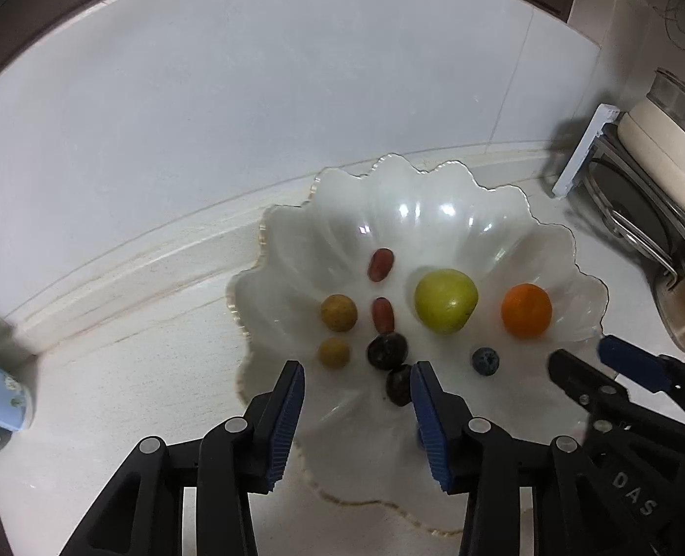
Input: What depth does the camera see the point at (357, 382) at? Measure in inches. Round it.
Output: 8 in.
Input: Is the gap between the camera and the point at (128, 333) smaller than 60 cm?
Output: Yes.
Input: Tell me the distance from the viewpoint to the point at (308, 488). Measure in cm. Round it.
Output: 17 cm.
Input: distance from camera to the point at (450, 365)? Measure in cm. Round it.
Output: 21 cm.
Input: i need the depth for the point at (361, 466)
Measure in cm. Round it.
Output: 14 cm.
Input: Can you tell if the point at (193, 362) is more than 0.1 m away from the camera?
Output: Yes.
